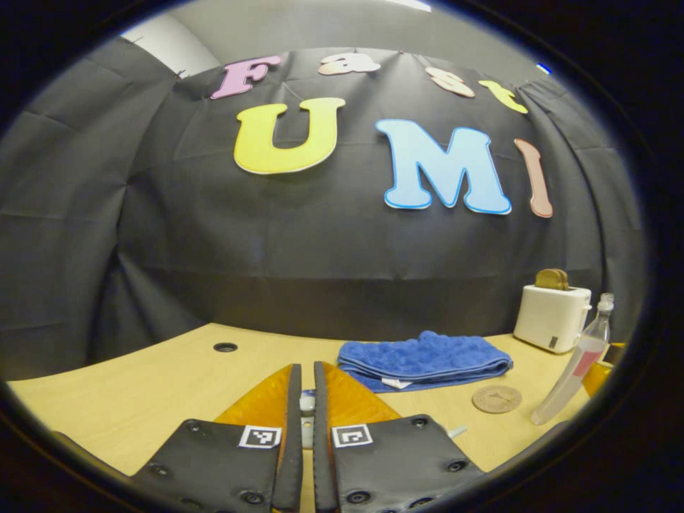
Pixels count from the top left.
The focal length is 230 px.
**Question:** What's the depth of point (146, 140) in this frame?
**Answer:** roughly 57.5 centimeters

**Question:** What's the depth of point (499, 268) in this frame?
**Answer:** roughly 55.1 centimeters

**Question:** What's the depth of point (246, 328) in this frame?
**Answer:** roughly 60.6 centimeters

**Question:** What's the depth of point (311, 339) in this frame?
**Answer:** roughly 58.0 centimeters

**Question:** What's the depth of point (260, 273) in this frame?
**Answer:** roughly 57.5 centimeters

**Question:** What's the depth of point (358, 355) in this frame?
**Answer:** roughly 38.5 centimeters

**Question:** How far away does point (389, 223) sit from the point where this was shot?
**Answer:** roughly 57.1 centimeters

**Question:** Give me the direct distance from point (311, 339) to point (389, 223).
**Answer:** roughly 40.5 centimeters

